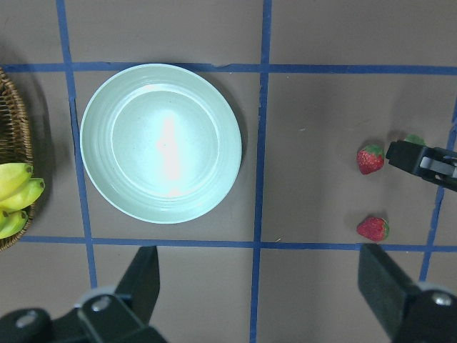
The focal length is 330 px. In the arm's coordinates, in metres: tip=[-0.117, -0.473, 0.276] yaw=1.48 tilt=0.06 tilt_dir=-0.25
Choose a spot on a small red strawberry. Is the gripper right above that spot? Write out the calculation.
Small red strawberry: at (373, 229)
Going straight down, the gripper lands at: (250, 142)
Error right in the image ≈ 0.159 m
Error up in the image ≈ -0.112 m
Image right, in the arm's axes = (cos(yaw), sin(yaw)) = (cos(1.48), sin(1.48)) = (0.091, 0.996)
Image up, in the arm's axes = (-sin(yaw), cos(yaw)) = (-0.996, 0.091)
Move = error right × image right + error up × image up = 0.159 × (0.091, 0.996) + (-0.112) × (-0.996, 0.091) = (0.126, 0.148) m
New position = tip + move = (-0.117, -0.473) + (0.126, 0.148) = (0.009, -0.325) m
Distance to move = √(0.126² + 0.148²) = 0.194 m
Lined up (within 0.02 m)? 0.194 ≥ 0.02, so no
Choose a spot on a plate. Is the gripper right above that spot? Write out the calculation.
Plate: at (161, 138)
Going straight down, the gripper lands at: (250, 142)
Error right in the image ≈ -0.112 m
Error up in the image ≈ 0.009 m
Image right, in the arm's axes = (cos(yaw), sin(yaw)) = (cos(1.48), sin(1.48)) = (0.091, 0.996)
Image up, in the arm's axes = (-sin(yaw), cos(yaw)) = (-0.996, 0.091)
Move = error right × image right + error up × image up = -0.112 × (0.091, 0.996) + 0.009 × (-0.996, 0.091) = (-0.019, -0.111) m
New position = tip + move = (-0.117, -0.473) + (-0.019, -0.111) = (-0.136, -0.584) m
Distance to move = √((-0.019)² + (-0.111)²) = 0.113 m
Lined up (within 0.02 m)? 0.113 ≥ 0.02, so no
